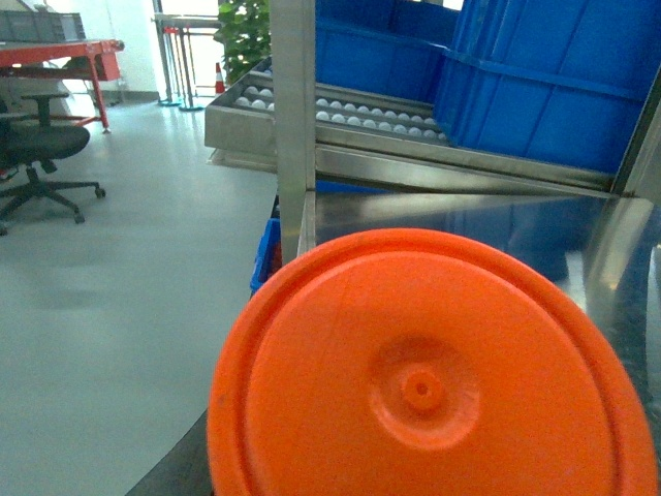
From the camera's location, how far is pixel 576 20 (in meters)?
0.696

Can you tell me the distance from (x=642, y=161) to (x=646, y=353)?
1.578 ft

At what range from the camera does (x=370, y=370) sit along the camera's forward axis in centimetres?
7.6

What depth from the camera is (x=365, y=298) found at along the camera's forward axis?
0.259ft

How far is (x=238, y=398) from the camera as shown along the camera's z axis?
0.243ft

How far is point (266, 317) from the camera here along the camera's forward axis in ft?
0.260

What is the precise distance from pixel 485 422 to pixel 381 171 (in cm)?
69.0

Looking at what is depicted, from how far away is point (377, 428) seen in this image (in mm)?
73

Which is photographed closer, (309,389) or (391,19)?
(309,389)

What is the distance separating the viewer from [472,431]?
71 mm

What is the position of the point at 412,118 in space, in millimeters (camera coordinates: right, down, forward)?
(201, -374, 1110)

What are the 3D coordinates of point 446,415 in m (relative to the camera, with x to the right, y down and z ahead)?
(0.020, 0.028, 0.074)

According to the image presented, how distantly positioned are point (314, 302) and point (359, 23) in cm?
138.2

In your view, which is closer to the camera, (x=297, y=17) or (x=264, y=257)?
(x=297, y=17)

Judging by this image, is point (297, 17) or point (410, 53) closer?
point (297, 17)

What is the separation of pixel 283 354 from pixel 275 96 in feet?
2.055

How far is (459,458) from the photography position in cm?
7.0
